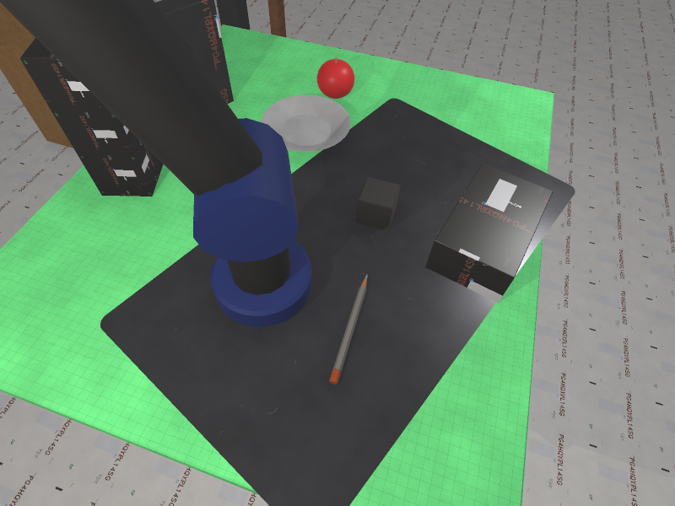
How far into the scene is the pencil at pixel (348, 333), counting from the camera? 50.1 cm.
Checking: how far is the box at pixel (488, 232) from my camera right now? 52.9 cm.
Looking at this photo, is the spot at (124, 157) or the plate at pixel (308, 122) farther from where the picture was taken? The plate at pixel (308, 122).
